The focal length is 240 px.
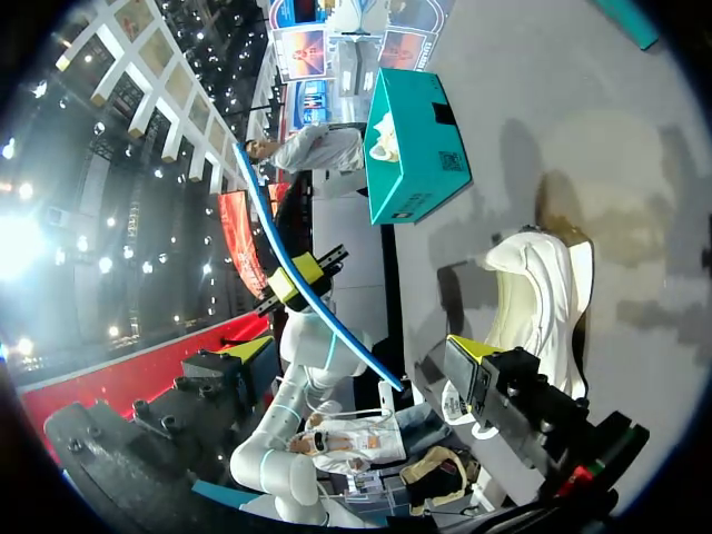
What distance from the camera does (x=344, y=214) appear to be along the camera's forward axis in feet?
9.032

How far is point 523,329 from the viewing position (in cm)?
20.5

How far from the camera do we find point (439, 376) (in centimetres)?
59.4

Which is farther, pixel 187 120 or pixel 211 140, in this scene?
pixel 211 140

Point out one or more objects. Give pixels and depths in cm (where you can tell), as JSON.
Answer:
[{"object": "shoe", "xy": [545, 300], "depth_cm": 15.9}, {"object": "insole", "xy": [335, 322]}]

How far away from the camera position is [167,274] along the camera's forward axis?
13.416 ft

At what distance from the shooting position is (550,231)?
226mm

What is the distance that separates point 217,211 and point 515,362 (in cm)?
736.2

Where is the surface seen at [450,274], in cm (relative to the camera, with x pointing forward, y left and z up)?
(53.1, -21.1, -4.3)

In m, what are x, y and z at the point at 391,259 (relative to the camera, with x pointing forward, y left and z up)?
(2.785, -0.355, -0.045)

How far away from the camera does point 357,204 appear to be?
9.154 feet

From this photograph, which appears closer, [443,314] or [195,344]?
[443,314]

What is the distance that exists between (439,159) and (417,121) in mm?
90

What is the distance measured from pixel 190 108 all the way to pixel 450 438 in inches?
302.93

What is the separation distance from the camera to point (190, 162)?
4703 mm

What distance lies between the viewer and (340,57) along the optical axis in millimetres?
4385

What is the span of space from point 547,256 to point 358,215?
2.662 metres

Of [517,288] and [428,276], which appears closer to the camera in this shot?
[517,288]
